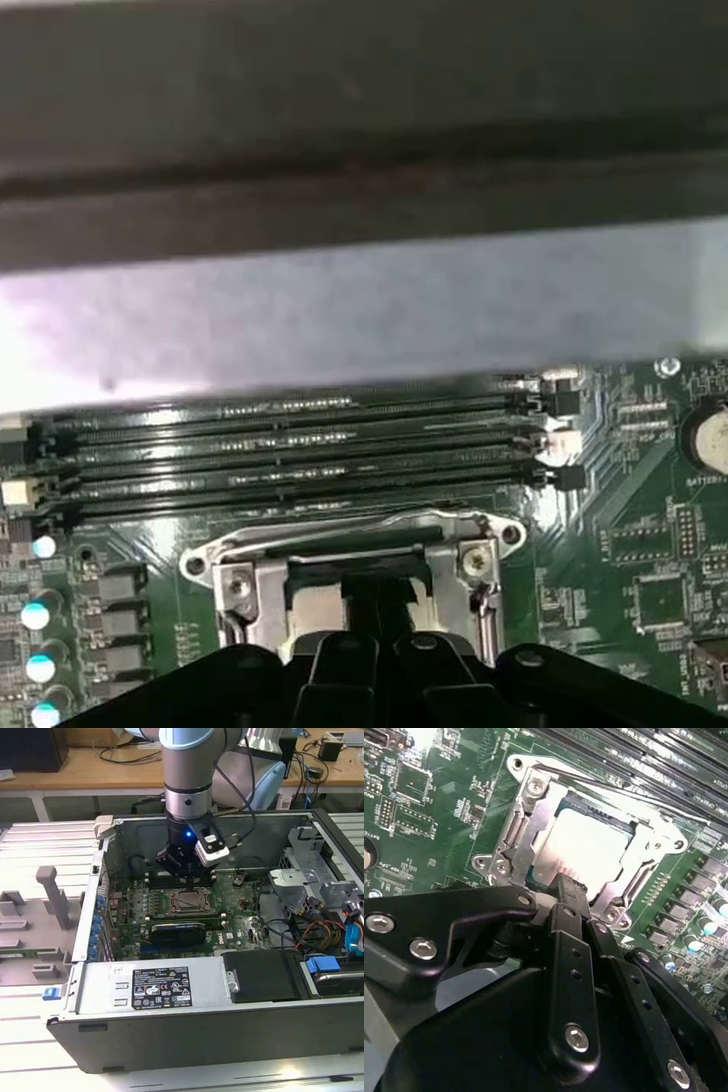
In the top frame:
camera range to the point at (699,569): 190 millimeters.
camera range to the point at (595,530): 187 millimeters.
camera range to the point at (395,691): 106 millimeters.
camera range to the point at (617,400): 188 millimeters.
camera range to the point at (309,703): 88 millimeters.
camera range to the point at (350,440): 179 millimeters.
